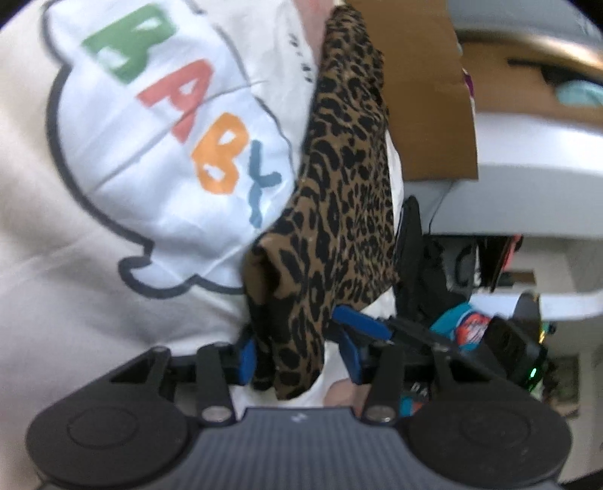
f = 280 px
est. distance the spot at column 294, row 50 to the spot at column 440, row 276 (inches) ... 31.2
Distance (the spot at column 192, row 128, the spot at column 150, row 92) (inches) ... 1.0
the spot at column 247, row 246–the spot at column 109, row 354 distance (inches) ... 3.0
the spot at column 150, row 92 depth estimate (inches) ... 3.0
